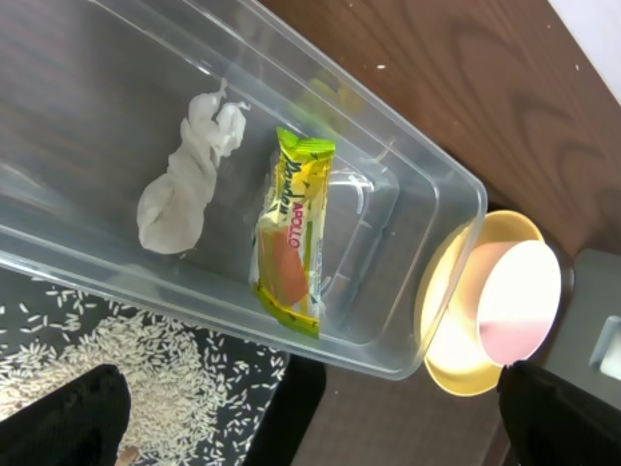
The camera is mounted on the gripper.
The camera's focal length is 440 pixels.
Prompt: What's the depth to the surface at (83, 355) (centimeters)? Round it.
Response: 26 centimeters

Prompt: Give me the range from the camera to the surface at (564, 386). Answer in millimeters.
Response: 77 millimeters

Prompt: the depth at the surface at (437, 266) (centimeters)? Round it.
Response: 27 centimeters

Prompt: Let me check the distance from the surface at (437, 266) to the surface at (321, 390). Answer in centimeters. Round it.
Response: 15 centimeters

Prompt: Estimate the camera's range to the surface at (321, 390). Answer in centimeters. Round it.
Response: 35 centimeters

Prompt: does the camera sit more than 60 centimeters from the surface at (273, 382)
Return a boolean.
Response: false

